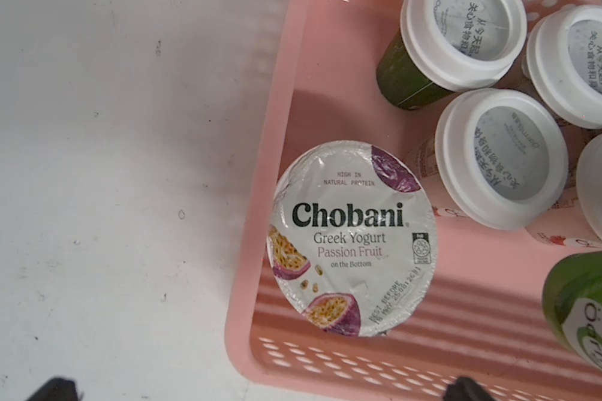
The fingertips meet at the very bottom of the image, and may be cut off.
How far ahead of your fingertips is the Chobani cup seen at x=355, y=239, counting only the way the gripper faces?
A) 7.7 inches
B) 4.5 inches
B
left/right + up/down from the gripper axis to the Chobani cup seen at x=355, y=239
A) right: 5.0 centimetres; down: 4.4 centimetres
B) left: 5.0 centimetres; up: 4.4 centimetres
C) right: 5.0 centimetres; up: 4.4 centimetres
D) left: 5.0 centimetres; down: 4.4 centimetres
A
